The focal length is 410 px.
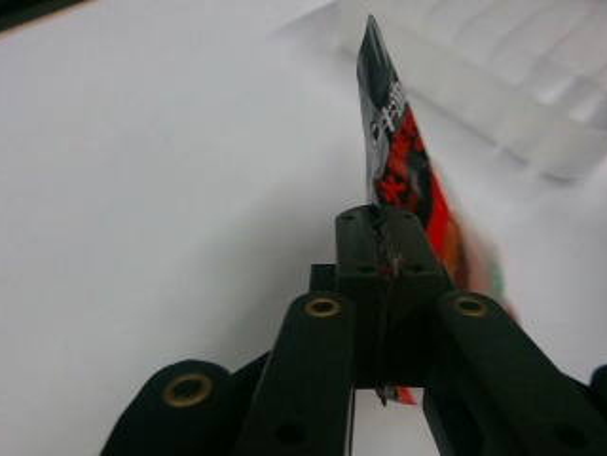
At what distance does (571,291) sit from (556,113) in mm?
101

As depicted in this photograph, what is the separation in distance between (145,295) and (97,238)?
0.048 m

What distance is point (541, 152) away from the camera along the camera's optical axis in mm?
248

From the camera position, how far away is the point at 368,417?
0.603 feet

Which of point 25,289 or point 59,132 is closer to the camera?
point 25,289

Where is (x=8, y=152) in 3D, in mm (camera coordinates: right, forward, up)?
(-187, 275, 48)

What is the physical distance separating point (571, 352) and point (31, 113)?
0.366 metres

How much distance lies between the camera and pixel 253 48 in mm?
339

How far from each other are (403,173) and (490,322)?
0.066 meters

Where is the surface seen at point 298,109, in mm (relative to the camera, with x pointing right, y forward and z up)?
(-3, 298, 85)

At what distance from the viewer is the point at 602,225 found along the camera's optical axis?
0.240 m

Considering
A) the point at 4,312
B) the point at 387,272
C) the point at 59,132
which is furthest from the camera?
the point at 59,132

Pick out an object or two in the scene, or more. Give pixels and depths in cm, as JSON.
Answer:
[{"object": "packet", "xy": [404, 162], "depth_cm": 12.3}]

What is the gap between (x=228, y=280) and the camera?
0.223m

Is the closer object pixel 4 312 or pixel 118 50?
pixel 4 312

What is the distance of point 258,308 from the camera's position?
214 mm

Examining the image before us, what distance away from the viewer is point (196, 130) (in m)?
0.287

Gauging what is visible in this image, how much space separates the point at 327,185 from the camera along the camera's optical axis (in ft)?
0.849
